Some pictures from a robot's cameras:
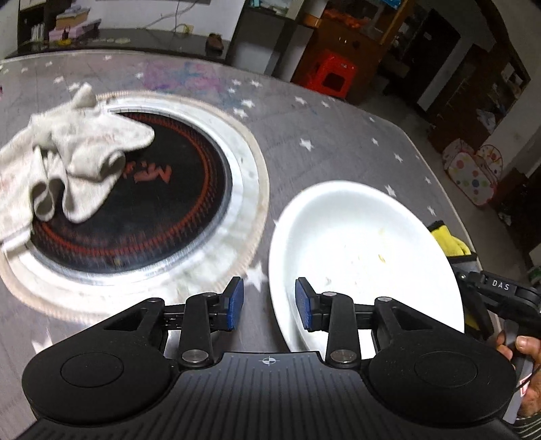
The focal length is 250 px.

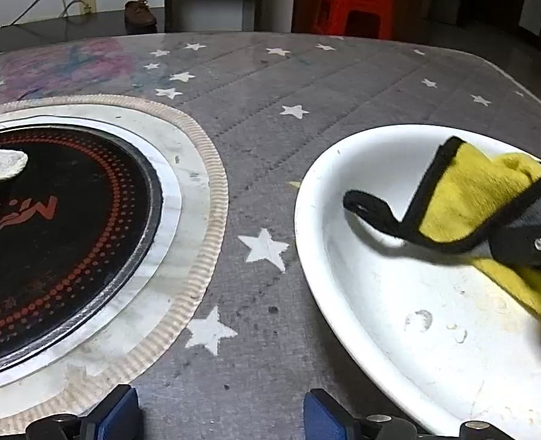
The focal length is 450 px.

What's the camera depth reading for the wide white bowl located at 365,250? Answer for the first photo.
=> Approximately 8.6 in
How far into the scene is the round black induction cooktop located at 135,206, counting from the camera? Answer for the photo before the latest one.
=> Approximately 7.9 in
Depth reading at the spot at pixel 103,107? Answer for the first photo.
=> Approximately 10.0 in
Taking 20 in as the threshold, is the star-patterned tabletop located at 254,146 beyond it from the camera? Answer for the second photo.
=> No
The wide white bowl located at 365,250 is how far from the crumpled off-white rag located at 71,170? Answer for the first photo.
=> Approximately 11.4 in
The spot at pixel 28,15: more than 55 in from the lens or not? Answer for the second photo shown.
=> Yes
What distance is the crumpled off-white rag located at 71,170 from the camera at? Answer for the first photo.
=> Approximately 7.2 in
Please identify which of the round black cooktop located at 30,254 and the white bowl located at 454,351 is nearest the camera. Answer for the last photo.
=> The white bowl
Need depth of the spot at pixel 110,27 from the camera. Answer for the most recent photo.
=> Approximately 68.4 in
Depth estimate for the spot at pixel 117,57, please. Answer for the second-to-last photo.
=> Approximately 13.6 in
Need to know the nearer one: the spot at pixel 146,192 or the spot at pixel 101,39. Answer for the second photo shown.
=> The spot at pixel 146,192
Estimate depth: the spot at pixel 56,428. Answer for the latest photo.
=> Approximately 3.3 in
